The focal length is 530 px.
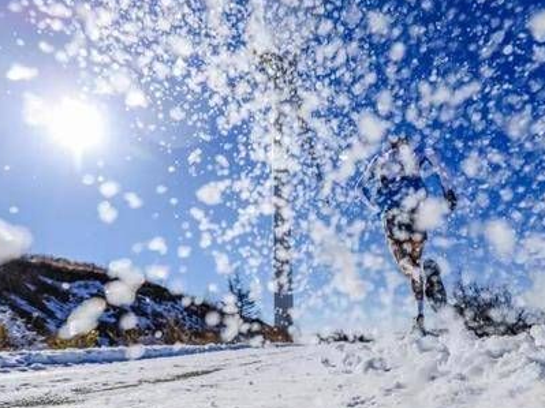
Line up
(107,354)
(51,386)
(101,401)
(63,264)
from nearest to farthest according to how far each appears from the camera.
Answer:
(101,401)
(51,386)
(107,354)
(63,264)

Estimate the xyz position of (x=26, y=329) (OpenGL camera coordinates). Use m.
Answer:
(-8.19, -4.28, -18.93)

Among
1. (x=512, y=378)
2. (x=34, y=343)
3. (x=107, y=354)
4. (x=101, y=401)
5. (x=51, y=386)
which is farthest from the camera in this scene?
(x=34, y=343)

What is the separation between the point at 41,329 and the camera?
19797 millimetres

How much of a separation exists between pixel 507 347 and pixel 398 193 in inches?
217

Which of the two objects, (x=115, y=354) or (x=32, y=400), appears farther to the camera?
(x=115, y=354)

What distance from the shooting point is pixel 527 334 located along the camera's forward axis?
8.84 ft

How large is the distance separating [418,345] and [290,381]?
92 cm

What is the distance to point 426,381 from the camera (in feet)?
7.73

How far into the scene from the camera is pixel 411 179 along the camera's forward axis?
7874 millimetres

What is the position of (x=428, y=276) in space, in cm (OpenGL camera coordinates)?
(228, -106, -755)

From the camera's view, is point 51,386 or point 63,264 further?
point 63,264

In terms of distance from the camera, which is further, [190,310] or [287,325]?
[190,310]

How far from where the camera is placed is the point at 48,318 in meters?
20.8

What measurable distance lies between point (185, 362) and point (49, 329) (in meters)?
15.9

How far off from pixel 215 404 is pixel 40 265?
963 inches

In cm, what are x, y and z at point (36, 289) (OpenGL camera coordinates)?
(-942, -352, -2271)

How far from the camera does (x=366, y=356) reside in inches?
140

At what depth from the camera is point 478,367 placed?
2.27 m

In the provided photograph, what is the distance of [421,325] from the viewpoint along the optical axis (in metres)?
6.86

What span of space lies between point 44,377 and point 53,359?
211 centimetres

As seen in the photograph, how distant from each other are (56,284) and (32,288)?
1443 millimetres

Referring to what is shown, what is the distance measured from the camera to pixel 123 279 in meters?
27.3
